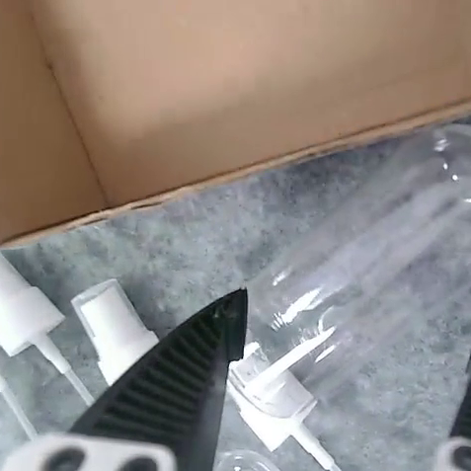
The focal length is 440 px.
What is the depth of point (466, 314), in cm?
15.1
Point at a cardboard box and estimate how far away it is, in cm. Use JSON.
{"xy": [116, 105], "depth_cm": 17.8}
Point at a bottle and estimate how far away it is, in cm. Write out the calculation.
Pixel: (412, 239)
Opposite edges: (352, 197), (448, 303)
Size in pixels = √((448 - 352)² + (303 - 197)²) = 143 px
Real size ≈ 4.9 cm
Distance = focal length × real size / size in pixels = 440 × 4.9 / 143 = 15.1 cm
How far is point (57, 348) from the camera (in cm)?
19.3
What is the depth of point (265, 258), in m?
0.163
